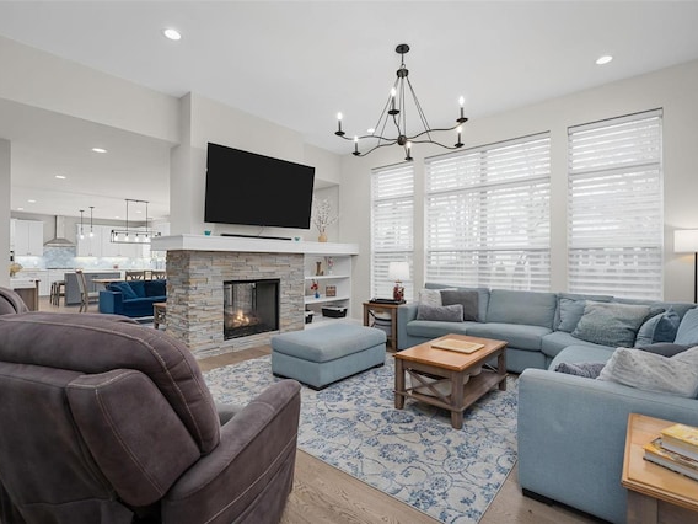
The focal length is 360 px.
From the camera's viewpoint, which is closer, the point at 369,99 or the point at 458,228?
the point at 369,99

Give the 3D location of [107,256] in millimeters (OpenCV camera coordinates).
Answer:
(-8060, -184, 11959)

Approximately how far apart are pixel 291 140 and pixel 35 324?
15.7 feet

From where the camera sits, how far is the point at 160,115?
422 cm

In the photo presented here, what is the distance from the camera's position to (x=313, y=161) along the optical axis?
20.0ft

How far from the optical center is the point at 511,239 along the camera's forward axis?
15.3 ft

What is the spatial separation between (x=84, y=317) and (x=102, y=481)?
441mm

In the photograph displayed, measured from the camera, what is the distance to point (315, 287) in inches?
252

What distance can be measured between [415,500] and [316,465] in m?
0.61

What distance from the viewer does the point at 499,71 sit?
12.2 ft

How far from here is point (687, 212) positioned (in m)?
3.56

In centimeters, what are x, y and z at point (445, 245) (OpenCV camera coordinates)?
(141, -24, 526)

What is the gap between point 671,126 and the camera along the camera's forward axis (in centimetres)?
363

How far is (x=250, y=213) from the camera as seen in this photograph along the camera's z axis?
478 cm

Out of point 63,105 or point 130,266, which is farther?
point 130,266

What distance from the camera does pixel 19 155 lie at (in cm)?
509

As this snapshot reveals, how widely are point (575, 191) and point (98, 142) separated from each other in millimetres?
5767

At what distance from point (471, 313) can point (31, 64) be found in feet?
16.9

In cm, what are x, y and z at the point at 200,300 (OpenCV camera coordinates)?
(-177, 46, 428)

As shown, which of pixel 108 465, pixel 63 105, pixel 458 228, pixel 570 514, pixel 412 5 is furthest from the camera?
pixel 458 228

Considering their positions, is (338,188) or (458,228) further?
(338,188)

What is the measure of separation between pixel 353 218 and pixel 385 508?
5047 millimetres

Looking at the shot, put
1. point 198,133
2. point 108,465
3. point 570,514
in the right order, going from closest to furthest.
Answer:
point 108,465, point 570,514, point 198,133
